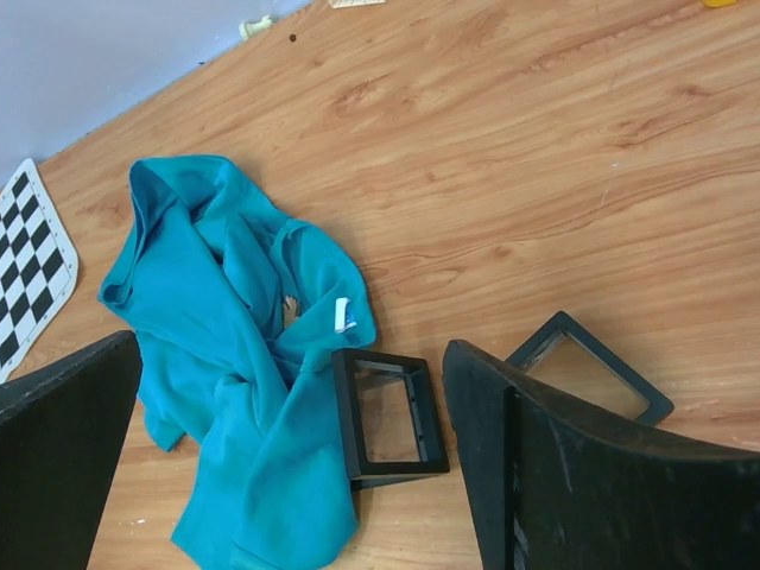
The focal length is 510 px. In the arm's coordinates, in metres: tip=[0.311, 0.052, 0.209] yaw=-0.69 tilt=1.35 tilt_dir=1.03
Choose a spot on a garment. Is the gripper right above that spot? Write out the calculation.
Garment: pixel (221, 258)
Going straight down, the gripper lands at: (481, 429)
Gap right in the picture: about -0.179 m
Gap up in the picture: about 0.144 m
Picture right, in the arm's axes = (cos(yaw), sin(yaw)) = (cos(-0.69), sin(-0.69)) = (0.771, -0.637)
Picture up, in the arm's axes = (-sin(yaw), cos(yaw)) = (0.637, 0.771)
Move = gap right * picture right + gap up * picture up = -0.179 * (0.771, -0.637) + 0.144 * (0.637, 0.771) = (-0.046, 0.225) m
Goal = tip + move = (0.311, 0.052) + (-0.046, 0.225) = (0.265, 0.277) m
Distance to move = sqrt((-0.046)^2 + 0.225^2) = 0.230 m
Lined up (within 0.02 m)? 0.230 >= 0.02, so no
